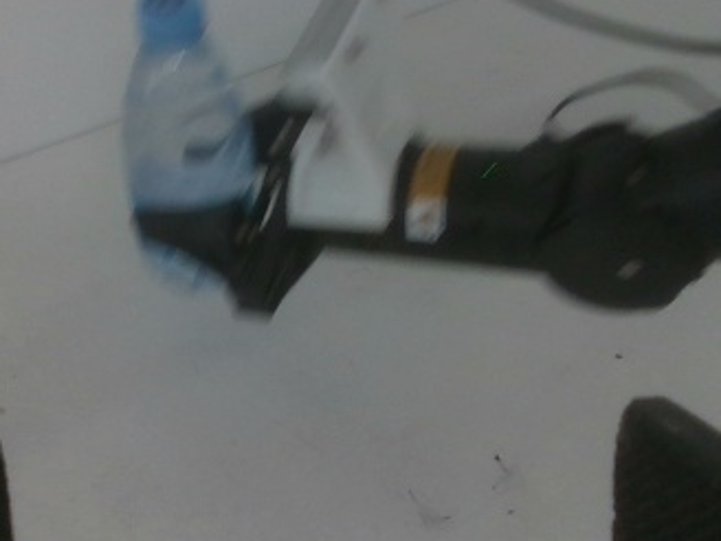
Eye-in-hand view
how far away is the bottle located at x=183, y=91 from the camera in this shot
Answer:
45.5cm.
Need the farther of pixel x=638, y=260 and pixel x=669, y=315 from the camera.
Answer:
Pixel x=669, y=315.
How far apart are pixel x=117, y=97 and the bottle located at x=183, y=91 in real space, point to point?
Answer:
24.6cm.
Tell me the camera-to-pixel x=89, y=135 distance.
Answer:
70.3cm.
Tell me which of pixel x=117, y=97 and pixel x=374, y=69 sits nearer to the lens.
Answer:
Pixel x=374, y=69.
